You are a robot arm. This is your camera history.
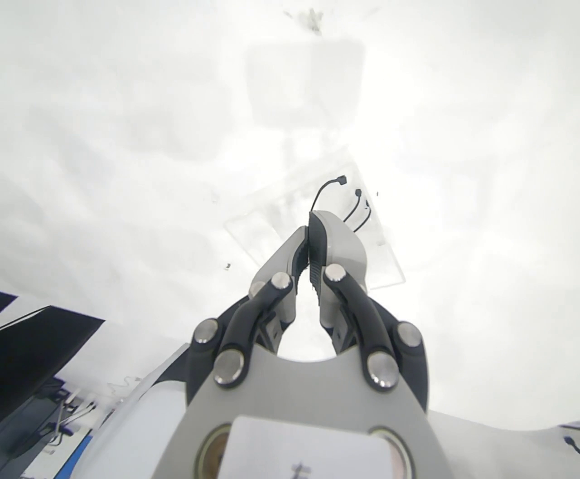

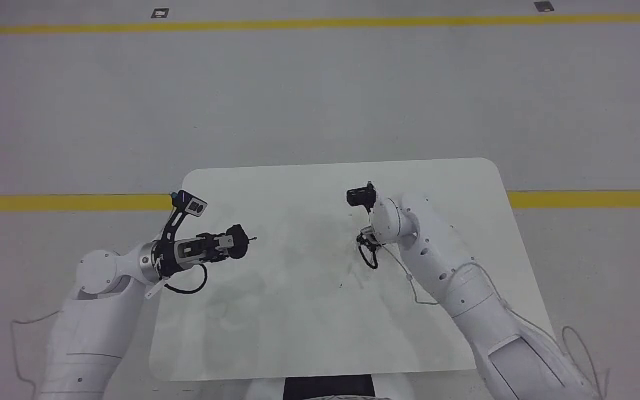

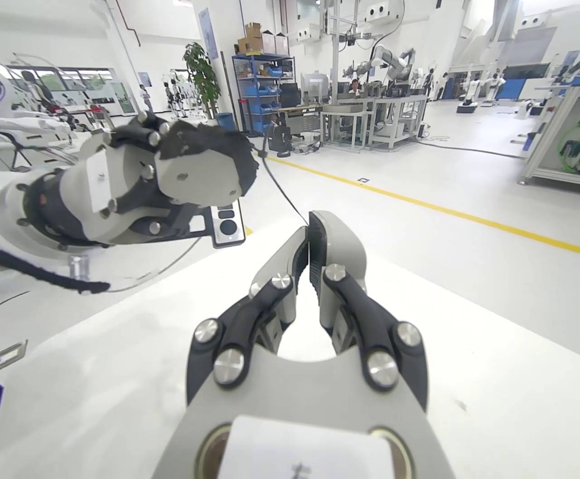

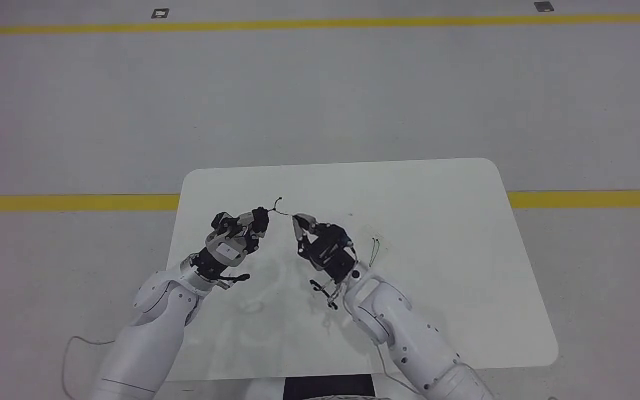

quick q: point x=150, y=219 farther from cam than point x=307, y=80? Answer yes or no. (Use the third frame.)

No.

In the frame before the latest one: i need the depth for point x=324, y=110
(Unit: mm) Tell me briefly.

Estimated at 3804 mm.

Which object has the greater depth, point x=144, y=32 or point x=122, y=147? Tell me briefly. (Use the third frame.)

Point x=144, y=32 is the more distant one.

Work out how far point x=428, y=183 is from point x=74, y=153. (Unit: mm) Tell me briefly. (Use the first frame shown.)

About 283 mm.

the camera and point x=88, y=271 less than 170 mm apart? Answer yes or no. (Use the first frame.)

No.

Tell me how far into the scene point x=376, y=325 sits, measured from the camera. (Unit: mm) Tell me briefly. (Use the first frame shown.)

66 mm.

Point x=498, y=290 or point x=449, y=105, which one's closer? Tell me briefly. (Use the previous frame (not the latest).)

Point x=498, y=290 is nearer.

